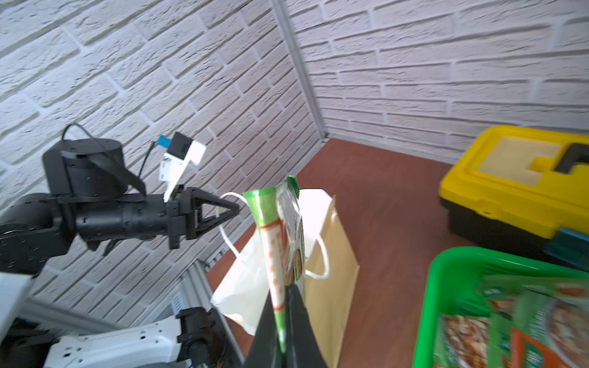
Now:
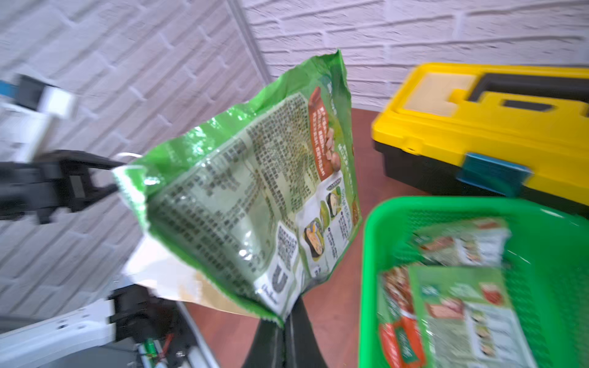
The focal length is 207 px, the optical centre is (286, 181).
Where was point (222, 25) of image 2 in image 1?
[285, 75]
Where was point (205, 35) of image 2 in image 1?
[270, 84]
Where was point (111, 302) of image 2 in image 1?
[179, 321]
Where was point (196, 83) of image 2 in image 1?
[258, 124]
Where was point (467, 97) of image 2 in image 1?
[554, 168]
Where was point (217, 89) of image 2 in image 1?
[274, 129]
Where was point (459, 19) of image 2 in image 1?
[535, 84]
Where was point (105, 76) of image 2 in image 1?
[191, 118]
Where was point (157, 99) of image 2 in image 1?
[226, 137]
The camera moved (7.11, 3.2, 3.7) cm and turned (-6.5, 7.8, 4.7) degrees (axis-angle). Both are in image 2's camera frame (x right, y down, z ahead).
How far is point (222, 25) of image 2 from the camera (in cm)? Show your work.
Match in image 1: (285, 75)
Lens distortion: small, but non-square pixels can throw off triangulation
Depth by eye ≈ 68.2 cm
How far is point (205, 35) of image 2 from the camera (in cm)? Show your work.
Match in image 1: (270, 84)
Lens distortion: small, but non-square pixels can throw off triangulation
Depth by eye ≈ 65.3 cm
